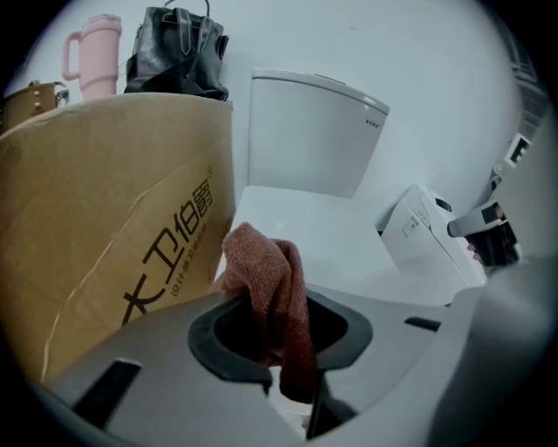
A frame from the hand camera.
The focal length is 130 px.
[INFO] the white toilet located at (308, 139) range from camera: 11.3 inches.
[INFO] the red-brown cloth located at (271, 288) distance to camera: 2.8 inches.
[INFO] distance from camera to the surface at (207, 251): 13.4 inches.
